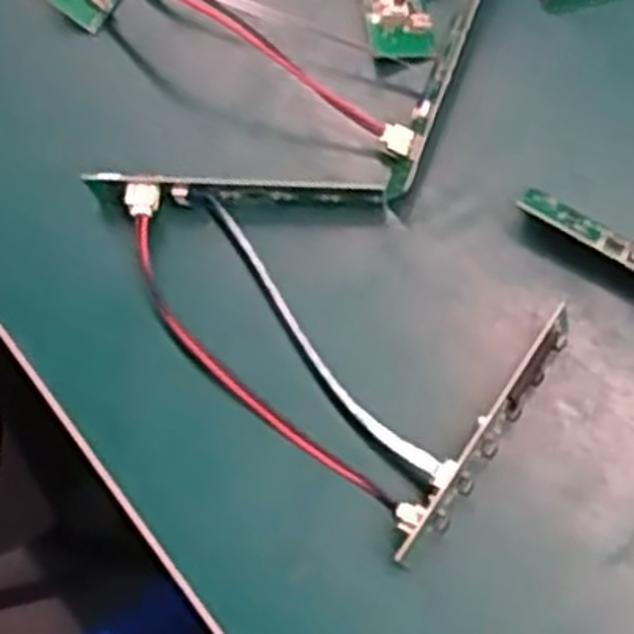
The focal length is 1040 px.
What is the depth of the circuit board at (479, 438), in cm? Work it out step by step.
Edge pixels: (566, 337), (392, 557)
Real size ≈ 7.9 cm
Apparent size = √((566 − 392)² + (557 − 337)²) = 280 px
Distance from the camera = focal length × real size / apparent size = 1040 × 7.9 / 280 = 29.3 cm
